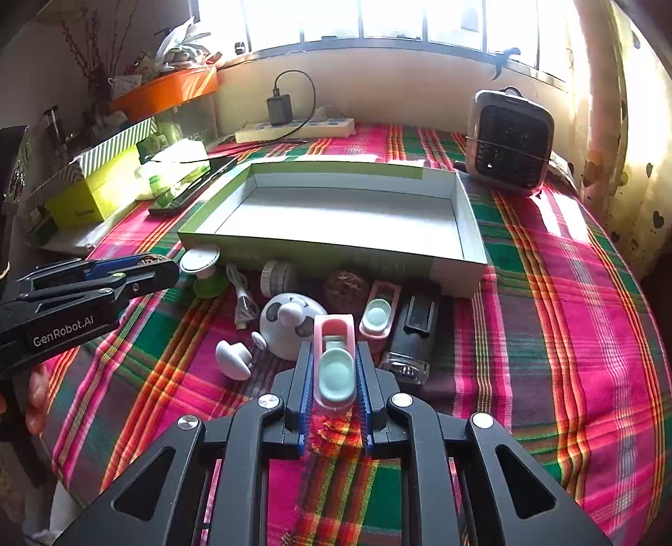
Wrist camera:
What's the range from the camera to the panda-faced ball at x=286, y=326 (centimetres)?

I'd say 15.0 centimetres.

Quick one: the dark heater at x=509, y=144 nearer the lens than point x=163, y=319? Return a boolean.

false

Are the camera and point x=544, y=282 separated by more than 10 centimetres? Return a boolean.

true

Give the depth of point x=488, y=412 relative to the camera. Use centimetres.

That's 11.8 centimetres.

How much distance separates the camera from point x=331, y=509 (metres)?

0.089 metres.

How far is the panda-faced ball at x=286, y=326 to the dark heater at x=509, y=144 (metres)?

Close to 0.326 metres.

